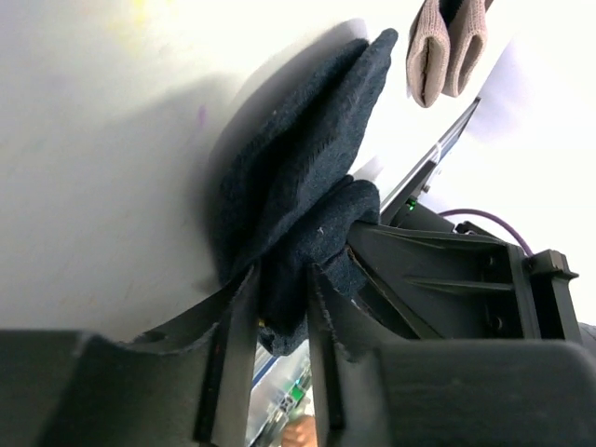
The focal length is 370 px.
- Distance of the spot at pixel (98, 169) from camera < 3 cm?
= no
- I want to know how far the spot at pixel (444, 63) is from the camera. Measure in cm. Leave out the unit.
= 16.3
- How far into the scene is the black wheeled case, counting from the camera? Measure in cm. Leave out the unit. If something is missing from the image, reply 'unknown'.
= unknown
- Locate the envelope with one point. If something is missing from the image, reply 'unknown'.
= unknown
